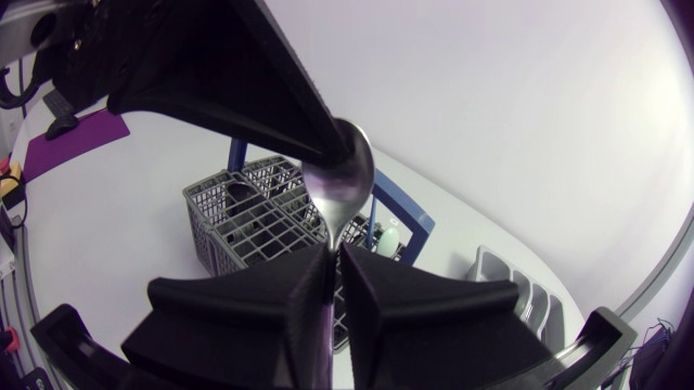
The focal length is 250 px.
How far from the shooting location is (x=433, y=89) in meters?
0.597

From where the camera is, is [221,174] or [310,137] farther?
[221,174]

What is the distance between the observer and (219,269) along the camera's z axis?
0.235 meters

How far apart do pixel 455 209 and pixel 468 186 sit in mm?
99

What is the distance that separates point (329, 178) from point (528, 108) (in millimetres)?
652

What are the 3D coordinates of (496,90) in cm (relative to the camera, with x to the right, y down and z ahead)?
(40.8, -23.7, 50.6)

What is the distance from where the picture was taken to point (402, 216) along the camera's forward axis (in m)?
0.156

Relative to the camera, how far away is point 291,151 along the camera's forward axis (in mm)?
80

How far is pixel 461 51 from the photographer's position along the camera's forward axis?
0.515 m

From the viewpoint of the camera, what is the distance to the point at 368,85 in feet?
2.263

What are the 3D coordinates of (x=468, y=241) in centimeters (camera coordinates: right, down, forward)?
(30.5, 13.5, 50.2)

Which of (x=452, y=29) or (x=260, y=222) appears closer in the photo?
(x=260, y=222)

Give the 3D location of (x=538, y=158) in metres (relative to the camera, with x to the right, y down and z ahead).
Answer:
(0.540, -0.064, 0.498)

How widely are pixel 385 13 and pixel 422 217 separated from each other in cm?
65.7

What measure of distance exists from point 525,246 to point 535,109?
15.37 inches

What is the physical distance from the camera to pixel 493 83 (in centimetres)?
50.3

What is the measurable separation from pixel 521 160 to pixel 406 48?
1.447 ft

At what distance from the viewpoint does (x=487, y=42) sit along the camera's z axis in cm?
46.6

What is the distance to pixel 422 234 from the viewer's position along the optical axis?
15.1 centimetres

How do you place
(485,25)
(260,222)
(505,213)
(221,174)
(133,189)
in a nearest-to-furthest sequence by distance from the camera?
(260,222), (221,174), (133,189), (485,25), (505,213)

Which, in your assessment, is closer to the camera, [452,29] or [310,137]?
[310,137]

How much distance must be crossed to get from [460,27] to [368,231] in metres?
0.586

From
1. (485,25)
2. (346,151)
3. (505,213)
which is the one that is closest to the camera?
(346,151)
